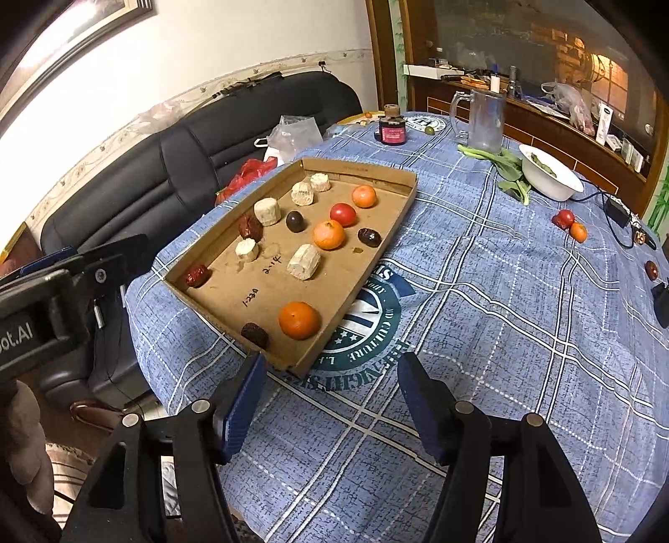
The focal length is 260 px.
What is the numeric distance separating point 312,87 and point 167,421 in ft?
4.704

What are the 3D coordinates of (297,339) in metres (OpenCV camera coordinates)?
(-0.030, 0.047, 0.228)

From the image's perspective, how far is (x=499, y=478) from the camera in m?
0.128

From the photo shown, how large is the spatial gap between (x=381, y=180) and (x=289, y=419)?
13.25 inches

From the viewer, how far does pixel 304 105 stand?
1042mm

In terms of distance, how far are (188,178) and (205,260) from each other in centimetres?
87.3

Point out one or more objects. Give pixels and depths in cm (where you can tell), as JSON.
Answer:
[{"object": "red round fruit", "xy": [343, 214], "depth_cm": 30.3}, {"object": "date", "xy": [651, 270]}, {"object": "shallow cardboard tray", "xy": [368, 173], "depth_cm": 36.0}]

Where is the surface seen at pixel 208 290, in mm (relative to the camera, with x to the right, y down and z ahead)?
(-148, 3, 286)

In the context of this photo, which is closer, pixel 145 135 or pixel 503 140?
pixel 503 140

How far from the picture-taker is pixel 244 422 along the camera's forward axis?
7.6cm

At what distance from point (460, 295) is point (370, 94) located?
1691 mm

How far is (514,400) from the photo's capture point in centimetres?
16.6

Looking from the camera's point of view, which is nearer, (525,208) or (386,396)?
(386,396)

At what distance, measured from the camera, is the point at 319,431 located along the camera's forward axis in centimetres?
18.0

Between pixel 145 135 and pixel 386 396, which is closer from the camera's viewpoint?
pixel 386 396

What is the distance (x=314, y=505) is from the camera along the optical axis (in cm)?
13.9

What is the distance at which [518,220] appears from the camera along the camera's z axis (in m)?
0.295

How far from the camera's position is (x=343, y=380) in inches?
8.12
